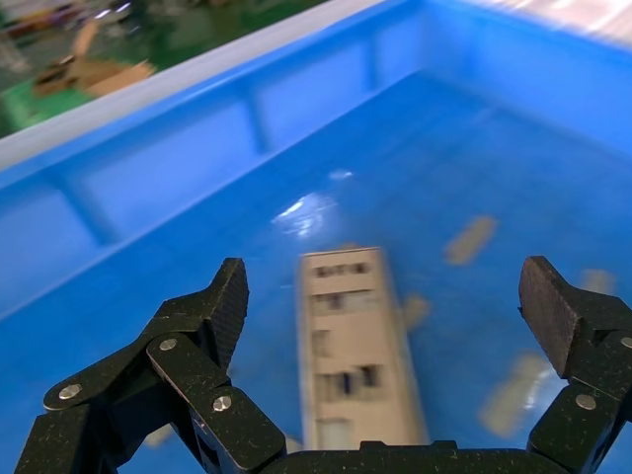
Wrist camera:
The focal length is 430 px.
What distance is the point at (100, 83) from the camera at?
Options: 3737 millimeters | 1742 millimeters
1742 millimeters
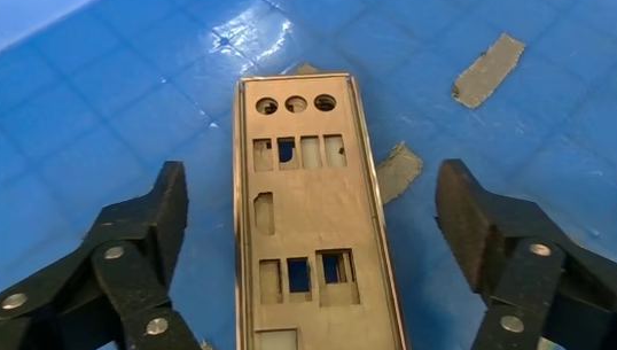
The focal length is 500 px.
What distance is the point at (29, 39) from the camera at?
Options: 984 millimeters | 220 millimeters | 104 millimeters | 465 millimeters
220 millimeters
